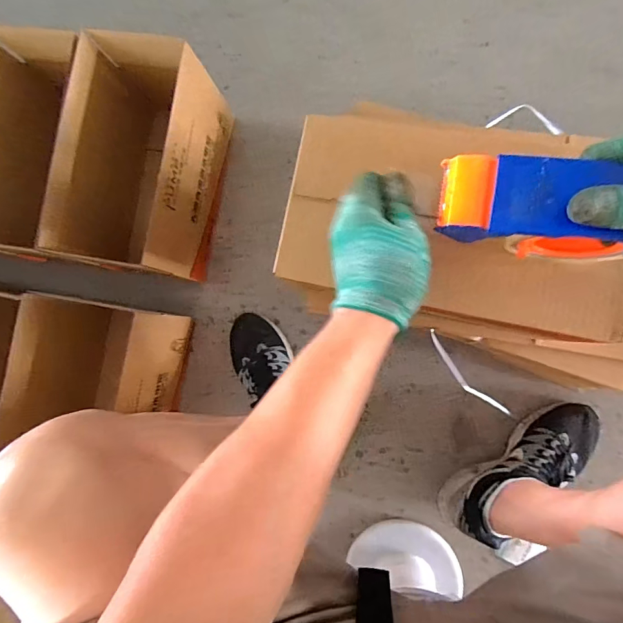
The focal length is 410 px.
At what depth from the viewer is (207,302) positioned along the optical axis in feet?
2.604

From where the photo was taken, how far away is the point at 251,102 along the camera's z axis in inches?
32.10

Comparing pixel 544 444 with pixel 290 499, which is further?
pixel 544 444

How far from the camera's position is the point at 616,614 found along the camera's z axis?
32.1 centimetres

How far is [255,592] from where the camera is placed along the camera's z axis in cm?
23.3

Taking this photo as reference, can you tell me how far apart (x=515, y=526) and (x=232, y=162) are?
0.766 meters

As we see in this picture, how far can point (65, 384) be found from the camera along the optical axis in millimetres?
718

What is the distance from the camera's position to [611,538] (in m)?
0.389

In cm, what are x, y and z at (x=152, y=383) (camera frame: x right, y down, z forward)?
(-25.7, 11.6, 66.3)

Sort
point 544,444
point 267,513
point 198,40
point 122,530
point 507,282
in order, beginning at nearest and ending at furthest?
1. point 267,513
2. point 122,530
3. point 507,282
4. point 544,444
5. point 198,40

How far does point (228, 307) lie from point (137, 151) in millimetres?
349

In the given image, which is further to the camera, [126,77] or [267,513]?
[126,77]

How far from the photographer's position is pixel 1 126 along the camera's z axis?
72.2cm

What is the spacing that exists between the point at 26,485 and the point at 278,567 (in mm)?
177

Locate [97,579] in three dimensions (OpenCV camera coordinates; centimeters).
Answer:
(-14.4, 18.0, 27.6)

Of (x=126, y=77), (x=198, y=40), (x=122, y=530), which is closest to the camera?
(x=122, y=530)

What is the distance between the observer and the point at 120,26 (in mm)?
908

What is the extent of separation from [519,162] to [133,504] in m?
0.383

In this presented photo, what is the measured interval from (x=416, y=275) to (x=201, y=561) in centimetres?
22.9

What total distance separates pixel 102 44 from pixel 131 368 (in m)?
0.510

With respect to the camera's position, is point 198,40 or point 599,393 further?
point 198,40

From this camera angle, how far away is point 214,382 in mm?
806

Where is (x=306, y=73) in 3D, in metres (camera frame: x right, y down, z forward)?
(-0.010, -0.448, 0.770)
